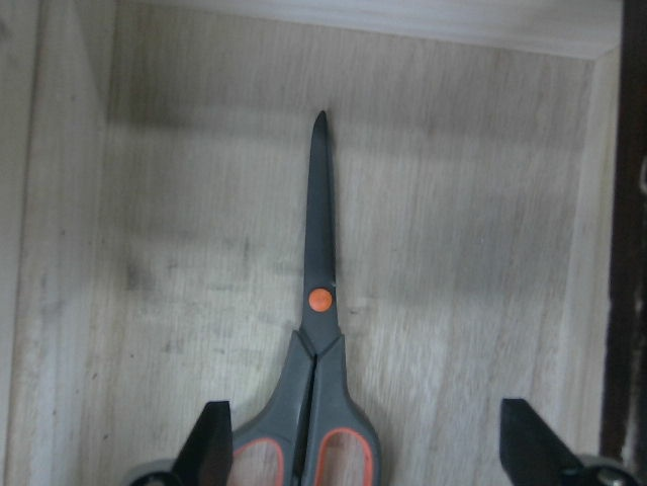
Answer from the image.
Quick sanity check: the scissors near (320, 304) more than 40 cm out from the camera?

Nope.

Quick sanity check: the spot at (571, 437) more than 40 cm out from the camera?

Nope.

Quick sanity check: the spot at (317, 152) more than 9 cm out from the camera?

Yep.

Quick sanity check: the spot at (492, 148) more than 13 cm out from the camera?

Yep.

